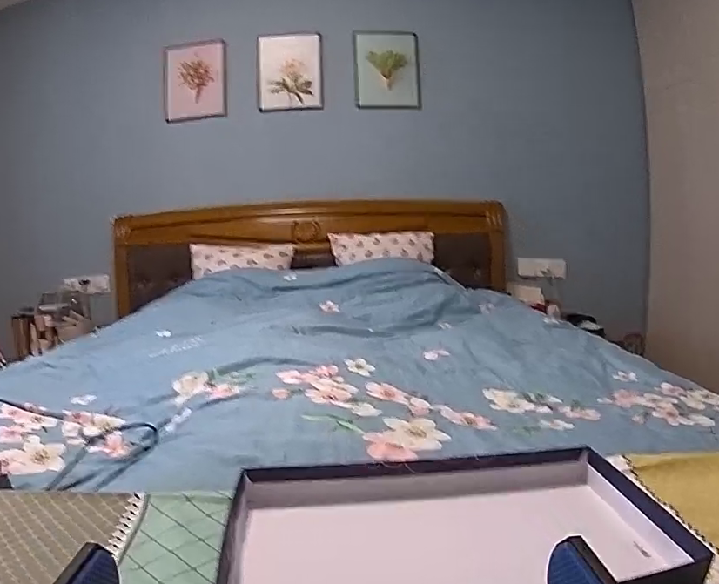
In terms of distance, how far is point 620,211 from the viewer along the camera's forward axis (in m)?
2.560

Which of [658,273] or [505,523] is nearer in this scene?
[505,523]

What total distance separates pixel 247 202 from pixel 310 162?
344 mm

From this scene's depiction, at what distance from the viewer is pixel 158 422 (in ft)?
2.686

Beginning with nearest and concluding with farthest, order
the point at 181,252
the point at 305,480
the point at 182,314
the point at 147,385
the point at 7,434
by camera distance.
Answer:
1. the point at 305,480
2. the point at 7,434
3. the point at 147,385
4. the point at 182,314
5. the point at 181,252

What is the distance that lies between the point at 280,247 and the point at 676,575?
2.156 meters

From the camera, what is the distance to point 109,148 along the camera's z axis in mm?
2387

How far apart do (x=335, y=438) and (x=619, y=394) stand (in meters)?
0.653

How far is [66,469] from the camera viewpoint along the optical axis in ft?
2.194

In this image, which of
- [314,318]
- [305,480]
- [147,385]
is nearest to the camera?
[305,480]

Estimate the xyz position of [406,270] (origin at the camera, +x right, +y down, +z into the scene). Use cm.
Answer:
(18.5, -8.9, 214.3)

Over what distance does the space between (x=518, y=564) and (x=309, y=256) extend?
2079mm

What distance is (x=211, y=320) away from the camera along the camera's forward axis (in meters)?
1.687

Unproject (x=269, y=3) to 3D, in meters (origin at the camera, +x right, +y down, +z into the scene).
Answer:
(-0.415, -1.454, 2.368)

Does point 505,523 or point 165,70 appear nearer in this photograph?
point 505,523

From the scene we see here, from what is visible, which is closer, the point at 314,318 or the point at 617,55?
the point at 314,318

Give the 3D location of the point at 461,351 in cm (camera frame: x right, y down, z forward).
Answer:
(25.8, 14.5, 133.3)

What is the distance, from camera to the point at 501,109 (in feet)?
8.128

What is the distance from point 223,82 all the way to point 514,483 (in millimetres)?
2429

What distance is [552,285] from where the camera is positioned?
2.575 m

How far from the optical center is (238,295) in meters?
2.022

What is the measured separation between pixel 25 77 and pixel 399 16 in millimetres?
1942

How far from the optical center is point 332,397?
0.812 metres
